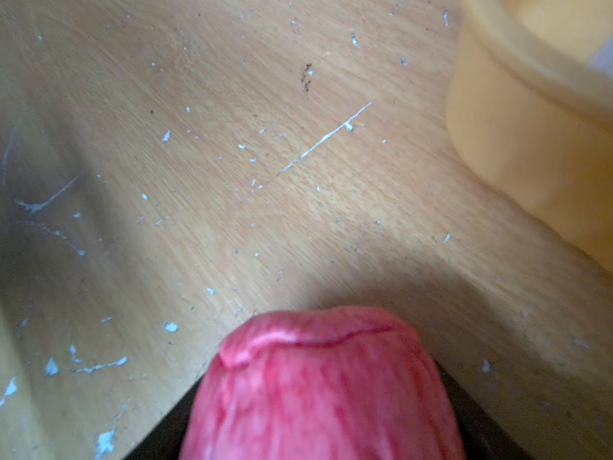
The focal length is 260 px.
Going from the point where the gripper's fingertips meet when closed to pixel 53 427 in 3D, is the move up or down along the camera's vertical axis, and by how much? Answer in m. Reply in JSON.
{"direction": "down", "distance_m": 0.039}

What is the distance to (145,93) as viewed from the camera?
180 mm

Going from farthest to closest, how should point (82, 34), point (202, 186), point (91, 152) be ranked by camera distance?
point (82, 34), point (91, 152), point (202, 186)

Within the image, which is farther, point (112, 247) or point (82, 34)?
point (82, 34)

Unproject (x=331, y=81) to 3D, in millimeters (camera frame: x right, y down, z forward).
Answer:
(15, -79, 145)

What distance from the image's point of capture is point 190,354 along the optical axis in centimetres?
12.2

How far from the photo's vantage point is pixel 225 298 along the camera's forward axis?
126 millimetres

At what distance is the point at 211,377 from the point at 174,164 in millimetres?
125

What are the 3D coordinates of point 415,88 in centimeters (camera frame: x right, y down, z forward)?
(5.7, -6.9, 13.1)

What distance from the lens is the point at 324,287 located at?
11.5 centimetres

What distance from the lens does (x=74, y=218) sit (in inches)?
6.47

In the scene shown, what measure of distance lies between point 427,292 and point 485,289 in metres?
0.022

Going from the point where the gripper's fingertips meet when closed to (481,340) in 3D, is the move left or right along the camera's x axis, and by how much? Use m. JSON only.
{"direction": "right", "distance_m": 0.062}

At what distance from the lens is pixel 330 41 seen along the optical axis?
15.3 cm

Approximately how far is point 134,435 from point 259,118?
6.22 inches

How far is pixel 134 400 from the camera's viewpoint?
0.123m

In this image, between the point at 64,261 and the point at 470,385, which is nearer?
the point at 470,385

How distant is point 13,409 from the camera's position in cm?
13.8

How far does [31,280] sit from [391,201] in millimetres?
210

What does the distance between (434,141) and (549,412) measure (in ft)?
0.352

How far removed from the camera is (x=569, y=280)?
0.093 meters

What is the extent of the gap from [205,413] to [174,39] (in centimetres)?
22.2

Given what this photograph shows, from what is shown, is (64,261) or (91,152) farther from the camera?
(91,152)

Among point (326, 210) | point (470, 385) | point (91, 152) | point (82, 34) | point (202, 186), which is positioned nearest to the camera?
point (470, 385)

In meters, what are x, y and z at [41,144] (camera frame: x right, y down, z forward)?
(-0.189, -0.057, 0.192)

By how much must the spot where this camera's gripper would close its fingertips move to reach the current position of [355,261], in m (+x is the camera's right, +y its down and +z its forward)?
(0.018, -0.037, 0.020)

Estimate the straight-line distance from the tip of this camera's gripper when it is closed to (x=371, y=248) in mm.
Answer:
53
